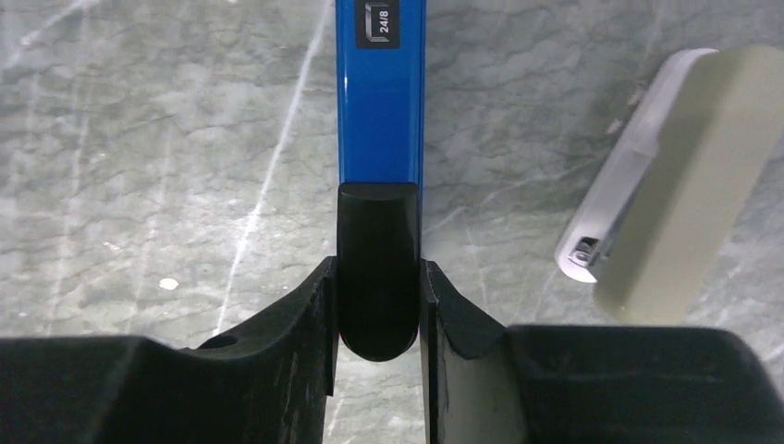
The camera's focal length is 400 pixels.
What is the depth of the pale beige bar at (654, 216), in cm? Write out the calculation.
Physical span ~ 10.0 cm
Edge pixels: (605, 310), (747, 45)
Apparent span = sqrt((747 - 605)**2 + (310 - 45)**2) = 301 px
Distance from the camera = focal length * physical span / apparent span = 400 * 10.0 / 301 = 13.3 cm
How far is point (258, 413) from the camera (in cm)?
6.2
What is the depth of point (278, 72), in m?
0.16
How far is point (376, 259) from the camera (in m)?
0.13
